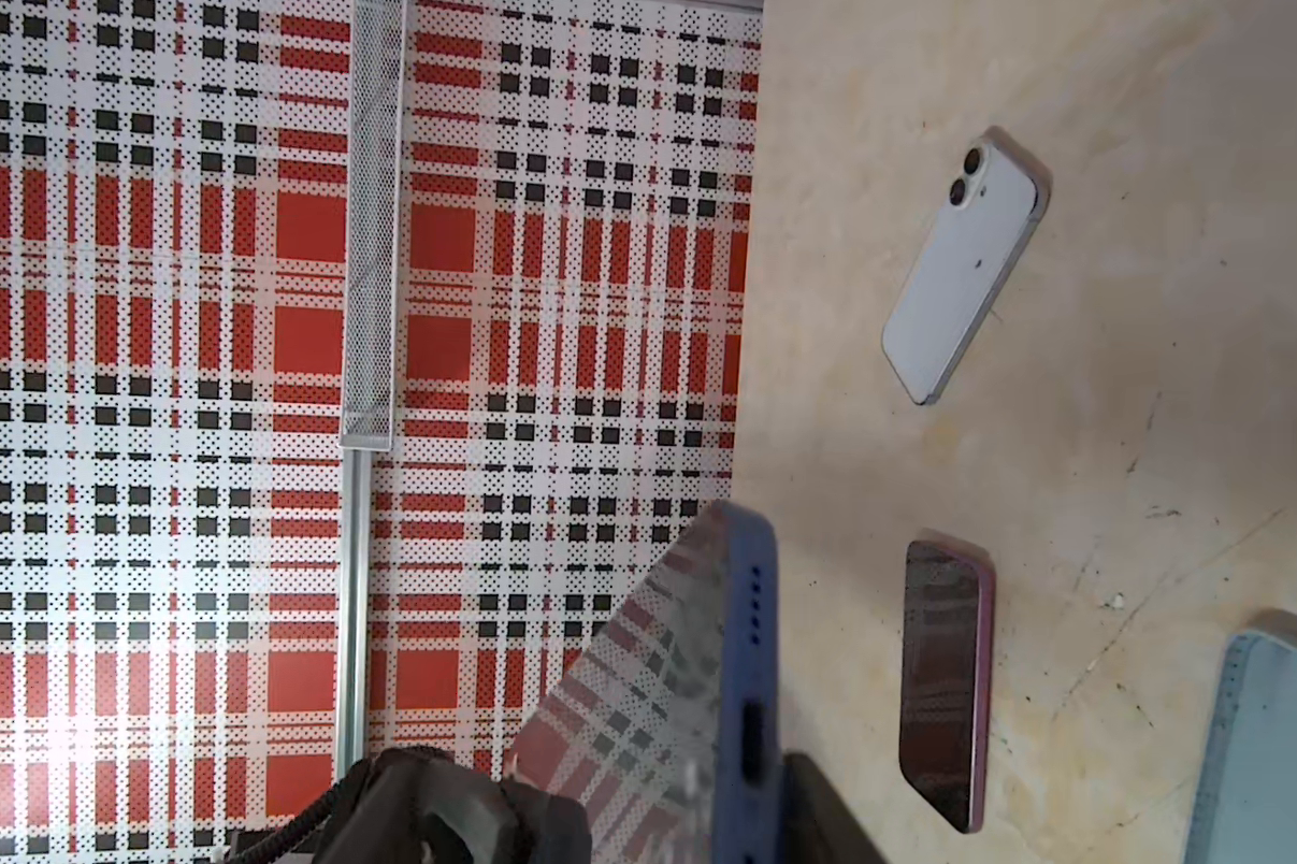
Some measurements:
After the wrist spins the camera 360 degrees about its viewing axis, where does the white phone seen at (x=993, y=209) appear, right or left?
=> right
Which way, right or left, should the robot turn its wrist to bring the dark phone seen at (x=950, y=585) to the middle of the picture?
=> right
